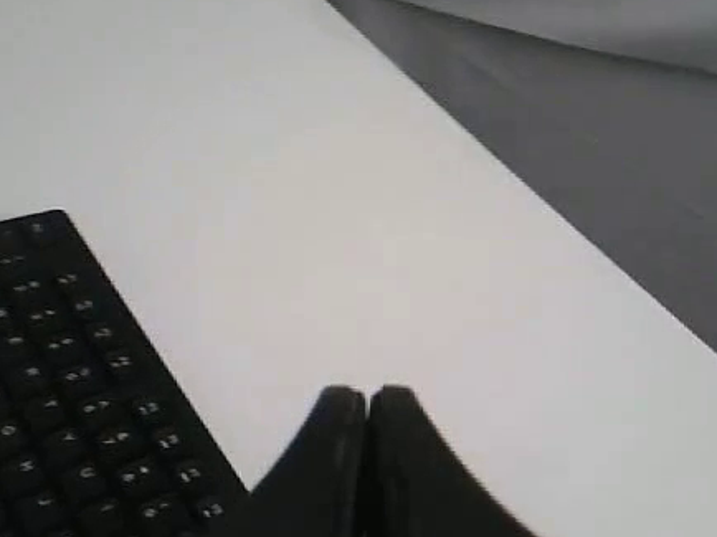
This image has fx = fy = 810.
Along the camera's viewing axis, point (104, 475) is 34.1 centimetres out.
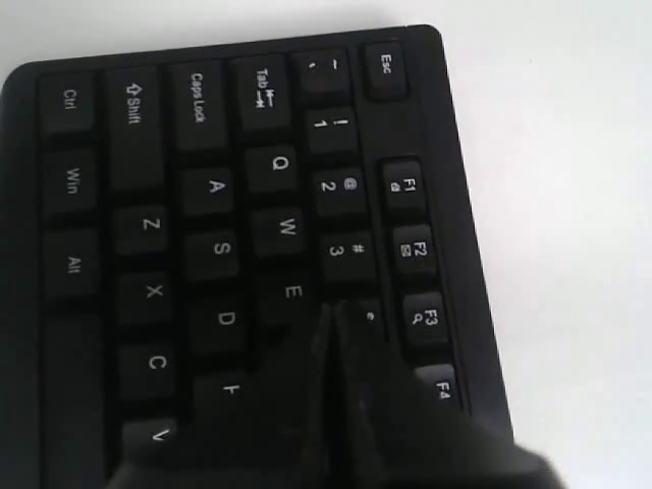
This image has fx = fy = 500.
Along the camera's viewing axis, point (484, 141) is 16.7 centimetres out.
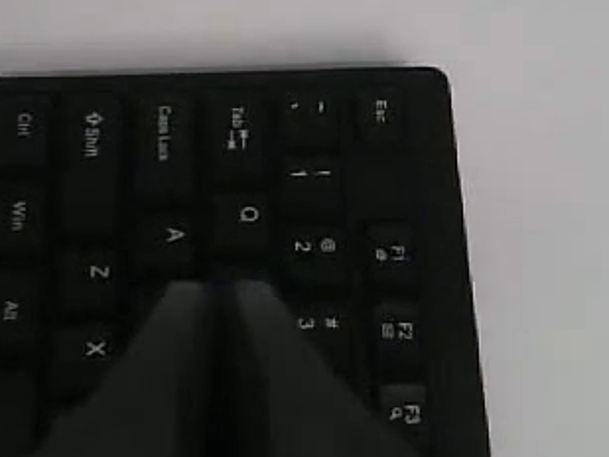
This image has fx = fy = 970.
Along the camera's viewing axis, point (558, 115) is 27.7 centimetres out.
